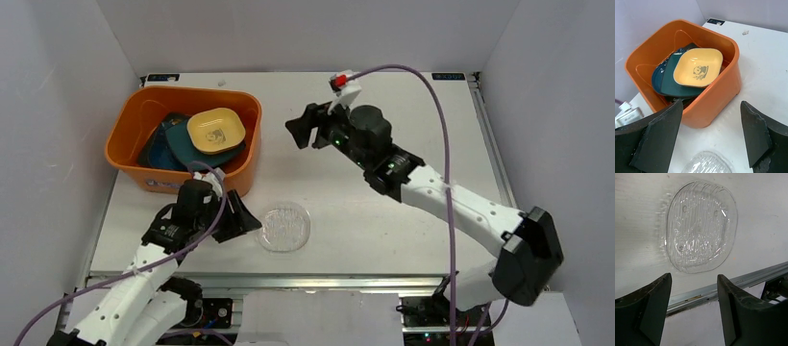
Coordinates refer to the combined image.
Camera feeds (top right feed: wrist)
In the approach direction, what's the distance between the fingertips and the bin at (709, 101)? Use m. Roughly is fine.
about 0.12 m
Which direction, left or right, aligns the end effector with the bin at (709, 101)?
left
